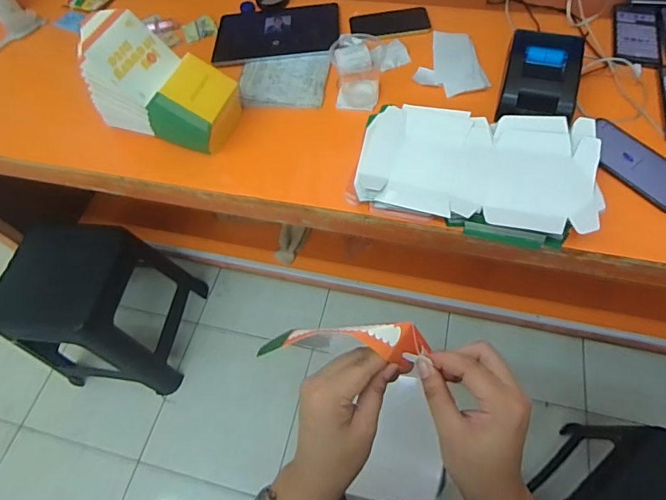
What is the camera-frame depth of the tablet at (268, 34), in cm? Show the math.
Edge pixels: (215, 42), (340, 26)
Real size across the line of sight ≈ 25.6 cm
Size in the image = √((340 - 215)² + (42 - 26)²) = 126 px
Focal length ≈ 450 px
Distance from the camera = focal length · real size / size in the image = 450 · 25.6 / 126 = 91.4 cm
